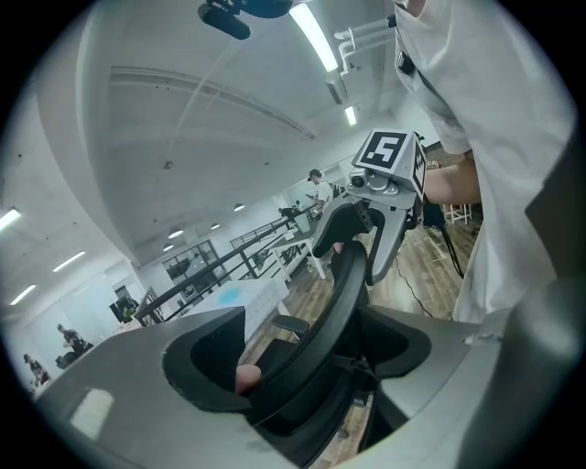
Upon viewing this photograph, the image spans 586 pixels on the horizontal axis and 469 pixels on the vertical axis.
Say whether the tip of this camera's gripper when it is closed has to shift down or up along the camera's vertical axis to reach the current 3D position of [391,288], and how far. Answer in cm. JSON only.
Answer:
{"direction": "down", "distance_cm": 52.1}

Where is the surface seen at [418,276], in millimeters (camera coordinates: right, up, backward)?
(1358, -452, -1214)

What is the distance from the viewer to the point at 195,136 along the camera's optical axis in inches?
83.02

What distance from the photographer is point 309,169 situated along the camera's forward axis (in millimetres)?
5489

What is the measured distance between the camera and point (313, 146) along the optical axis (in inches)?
192.23

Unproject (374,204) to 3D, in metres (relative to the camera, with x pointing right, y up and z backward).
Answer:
(0.102, 0.040, -0.164)

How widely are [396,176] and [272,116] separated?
359.7cm

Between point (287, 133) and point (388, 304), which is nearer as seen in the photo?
point (388, 304)

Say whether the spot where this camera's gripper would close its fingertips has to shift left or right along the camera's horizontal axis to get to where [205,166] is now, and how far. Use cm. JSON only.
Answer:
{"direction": "left", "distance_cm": 251.1}

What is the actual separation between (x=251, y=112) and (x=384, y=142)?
347.1cm

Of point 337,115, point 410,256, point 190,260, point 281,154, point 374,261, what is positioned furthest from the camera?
point 190,260

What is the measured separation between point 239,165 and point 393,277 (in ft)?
16.40

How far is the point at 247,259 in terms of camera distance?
1997 millimetres

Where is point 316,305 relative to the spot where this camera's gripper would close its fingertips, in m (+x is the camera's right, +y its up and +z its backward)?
(0.232, -0.800, -1.466)

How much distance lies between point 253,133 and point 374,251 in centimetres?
416.4

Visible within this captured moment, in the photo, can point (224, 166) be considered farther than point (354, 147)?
No

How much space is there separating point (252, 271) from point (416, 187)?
215.6 centimetres

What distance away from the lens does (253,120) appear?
8.468 feet

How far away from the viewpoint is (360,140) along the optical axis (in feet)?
13.42

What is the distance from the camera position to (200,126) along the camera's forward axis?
1944 millimetres

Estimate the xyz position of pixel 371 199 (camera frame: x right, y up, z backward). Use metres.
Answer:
(0.100, 0.049, -0.170)

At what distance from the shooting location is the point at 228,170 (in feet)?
13.44

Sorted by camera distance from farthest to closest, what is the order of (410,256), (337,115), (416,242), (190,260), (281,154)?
(190,260) > (281,154) > (337,115) > (416,242) > (410,256)

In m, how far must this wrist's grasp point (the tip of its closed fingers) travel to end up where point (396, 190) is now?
0.16

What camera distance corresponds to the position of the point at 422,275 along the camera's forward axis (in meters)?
1.19

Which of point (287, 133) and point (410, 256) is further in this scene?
point (287, 133)

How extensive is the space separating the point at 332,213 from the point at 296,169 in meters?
6.23
